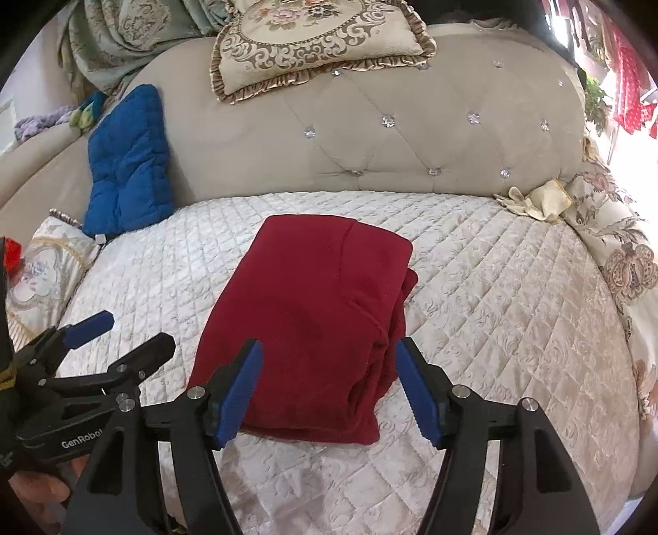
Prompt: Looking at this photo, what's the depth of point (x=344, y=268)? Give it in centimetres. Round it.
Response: It's about 24 cm away.

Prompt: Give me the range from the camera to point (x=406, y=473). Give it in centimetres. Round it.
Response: That's 14 cm.

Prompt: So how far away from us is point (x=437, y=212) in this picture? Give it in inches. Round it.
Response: The depth is 15 in.

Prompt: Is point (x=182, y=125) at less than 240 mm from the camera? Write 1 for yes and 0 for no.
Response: 0

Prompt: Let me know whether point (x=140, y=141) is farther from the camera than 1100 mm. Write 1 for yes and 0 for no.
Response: 0

